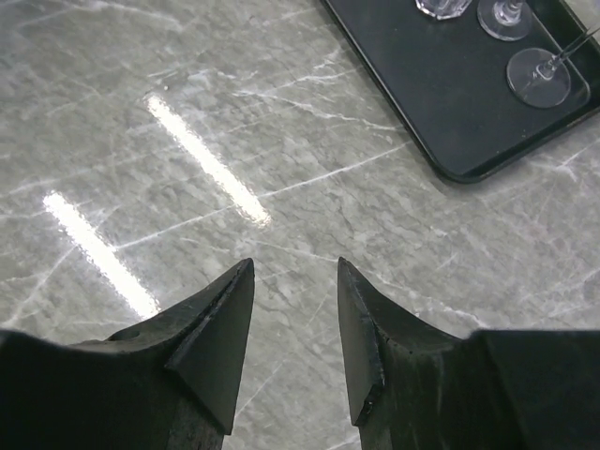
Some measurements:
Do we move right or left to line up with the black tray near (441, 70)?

right

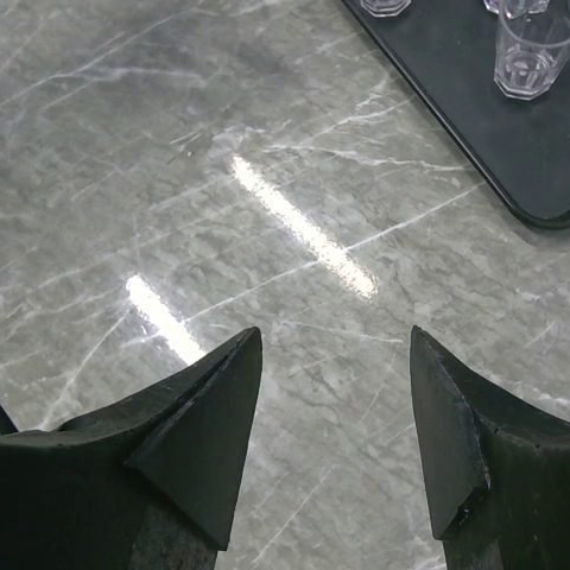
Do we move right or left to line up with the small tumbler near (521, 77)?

right

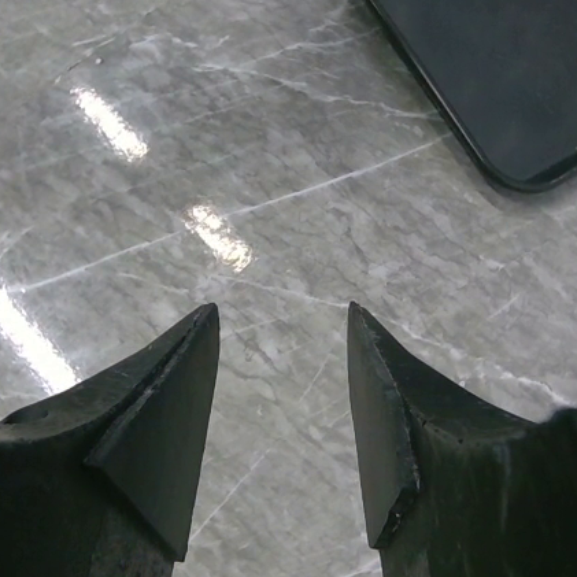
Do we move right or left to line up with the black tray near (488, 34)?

right

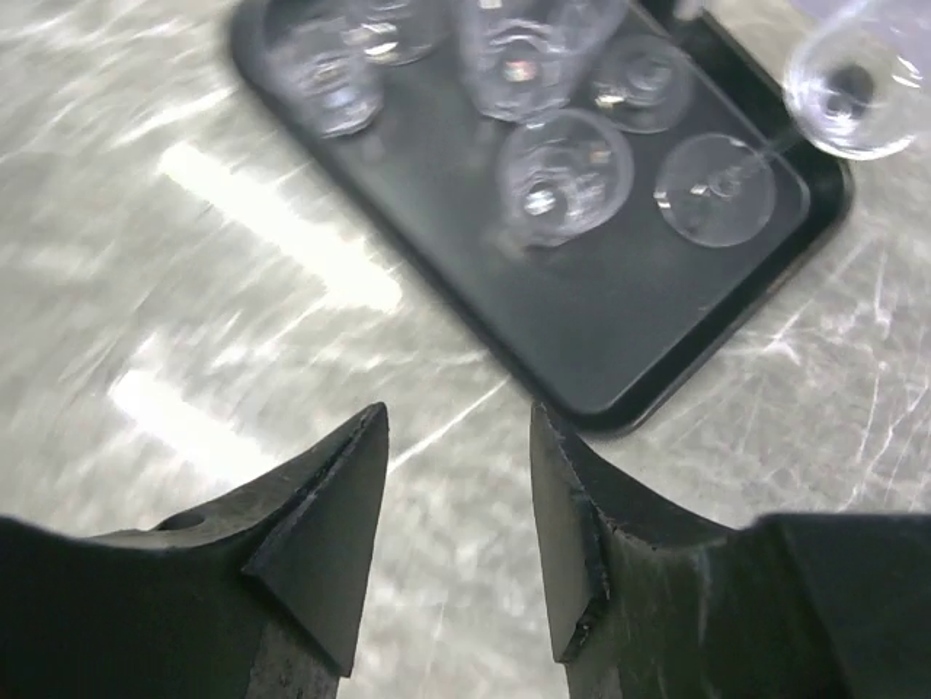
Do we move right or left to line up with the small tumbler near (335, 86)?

left

